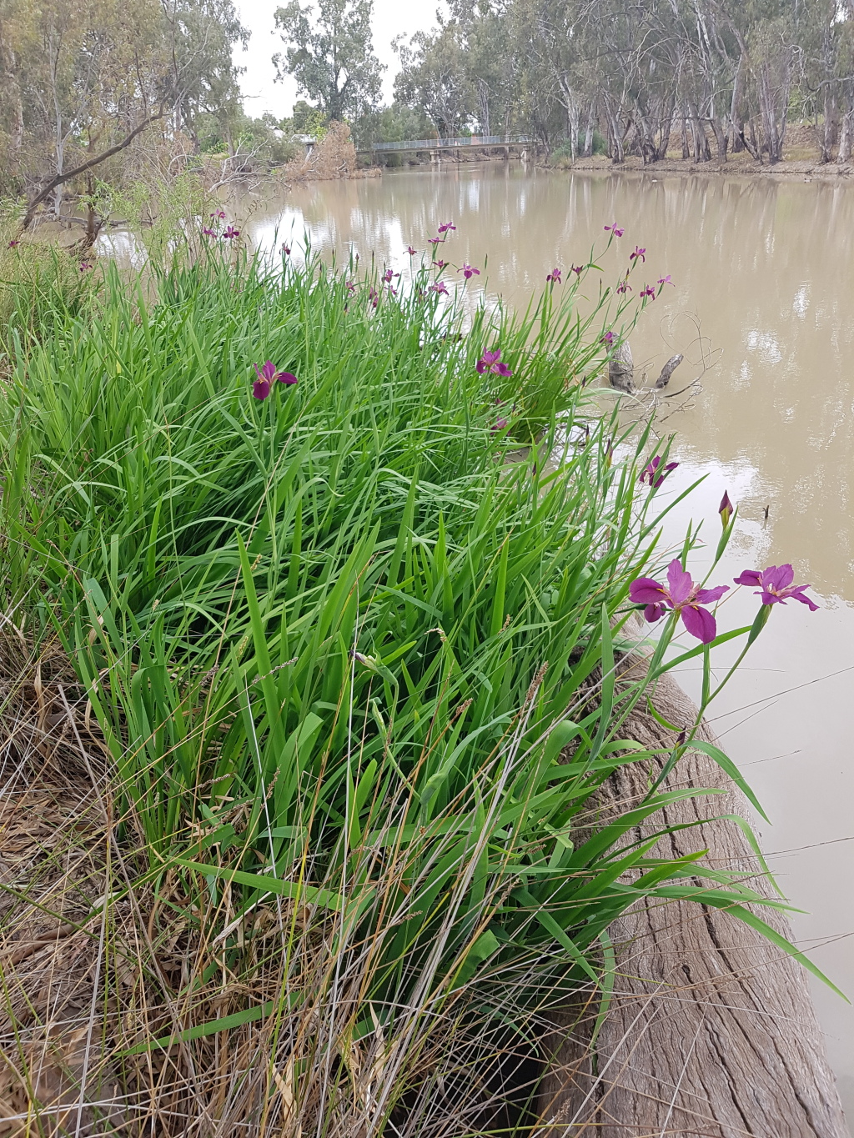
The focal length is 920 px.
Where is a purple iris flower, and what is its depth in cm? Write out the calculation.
Pixel: (679, 600)
Opposite edges: (633, 580), (714, 618)
Apparent size = √((714 − 633)² + (618 − 580)²) = 89 px
Actual size ≈ 10.0 cm
Depth = focal length × actual size / apparent size = 920 × 10.0 / 89 = 103.4 cm
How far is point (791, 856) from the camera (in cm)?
117.2
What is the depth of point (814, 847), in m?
1.168
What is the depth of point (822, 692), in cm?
124.6
